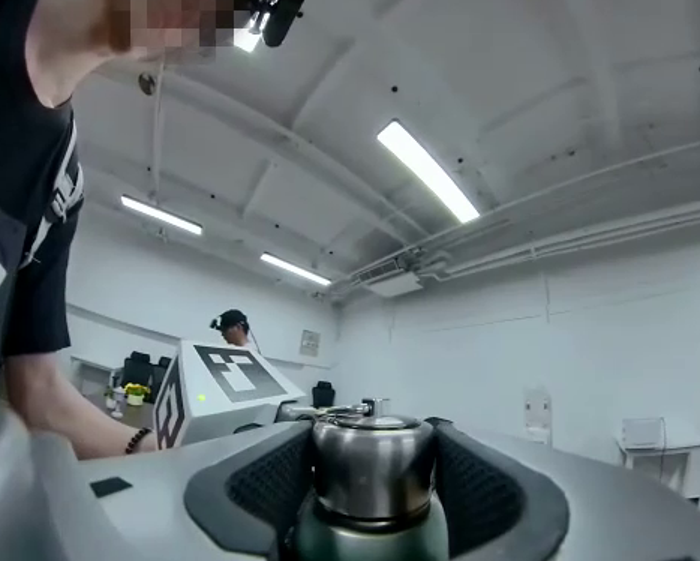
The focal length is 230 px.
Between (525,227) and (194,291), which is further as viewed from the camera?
(194,291)

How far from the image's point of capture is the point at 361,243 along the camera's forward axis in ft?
12.246

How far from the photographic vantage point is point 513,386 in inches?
77.17

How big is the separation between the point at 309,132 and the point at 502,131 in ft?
6.532

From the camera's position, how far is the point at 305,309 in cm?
492.7

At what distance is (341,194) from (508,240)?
2.238 meters

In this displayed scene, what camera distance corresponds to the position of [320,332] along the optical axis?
4.980 meters

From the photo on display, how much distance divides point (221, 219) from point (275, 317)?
7.010ft

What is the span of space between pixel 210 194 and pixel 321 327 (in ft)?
11.007

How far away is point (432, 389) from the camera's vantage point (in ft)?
9.136

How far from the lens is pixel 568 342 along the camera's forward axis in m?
1.671

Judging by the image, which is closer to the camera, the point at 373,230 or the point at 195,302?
the point at 373,230

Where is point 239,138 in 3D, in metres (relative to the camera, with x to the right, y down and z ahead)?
(-1.283, -1.643, 2.363)

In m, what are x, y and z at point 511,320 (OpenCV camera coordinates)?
(1.939, 0.432, 2.295)

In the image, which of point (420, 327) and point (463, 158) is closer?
point (463, 158)

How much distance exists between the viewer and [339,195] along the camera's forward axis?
2.695 metres

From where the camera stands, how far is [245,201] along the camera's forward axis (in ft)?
10.627
